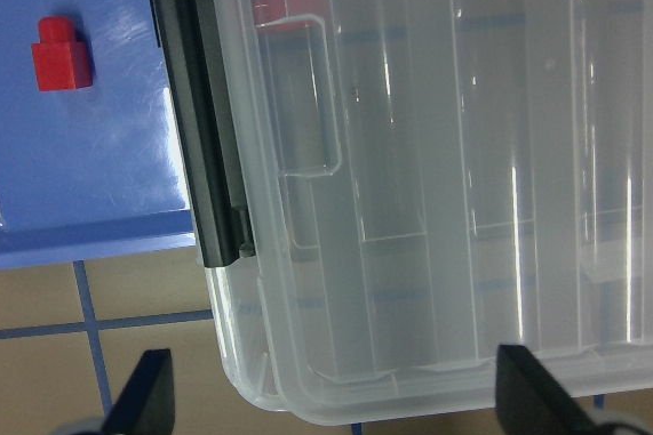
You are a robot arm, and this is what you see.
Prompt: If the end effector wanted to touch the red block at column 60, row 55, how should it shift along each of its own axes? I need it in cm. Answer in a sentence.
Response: The TCP reaches the red block at column 60, row 55 after a tool-frame translation of 19.2 cm left, 11.6 cm up and 26.2 cm forward.

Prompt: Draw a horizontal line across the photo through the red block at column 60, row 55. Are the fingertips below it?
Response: Yes.

